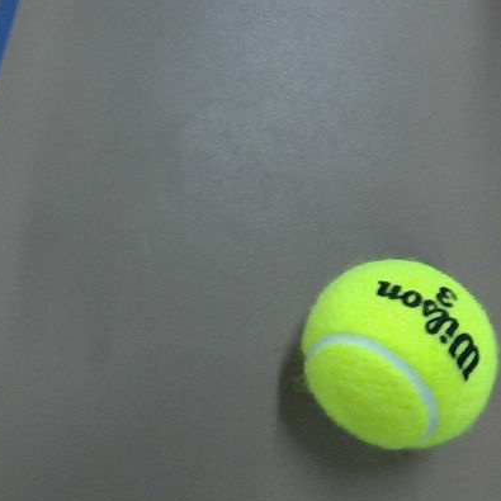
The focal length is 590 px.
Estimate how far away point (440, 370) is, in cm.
19.2
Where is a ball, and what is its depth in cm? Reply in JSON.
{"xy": [401, 349], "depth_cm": 19.3}
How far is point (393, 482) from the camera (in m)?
0.238
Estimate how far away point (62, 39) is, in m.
0.277
